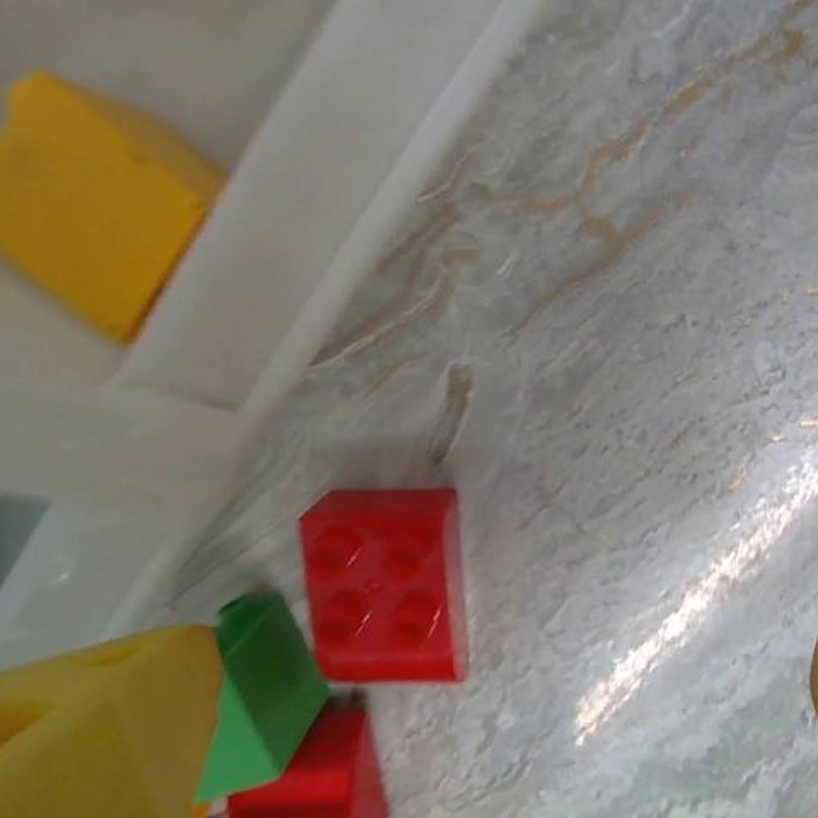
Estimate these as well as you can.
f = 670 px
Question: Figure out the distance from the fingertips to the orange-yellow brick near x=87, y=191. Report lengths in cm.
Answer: ~10.7cm.

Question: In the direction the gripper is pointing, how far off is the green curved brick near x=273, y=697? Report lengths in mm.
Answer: ~37mm.

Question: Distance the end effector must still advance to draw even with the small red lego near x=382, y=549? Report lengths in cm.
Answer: ~4.6cm.

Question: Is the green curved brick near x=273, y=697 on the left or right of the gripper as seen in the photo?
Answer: Left.

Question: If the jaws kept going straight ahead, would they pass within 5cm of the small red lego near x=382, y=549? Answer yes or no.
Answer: Yes.

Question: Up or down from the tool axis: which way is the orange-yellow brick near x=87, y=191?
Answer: Up.

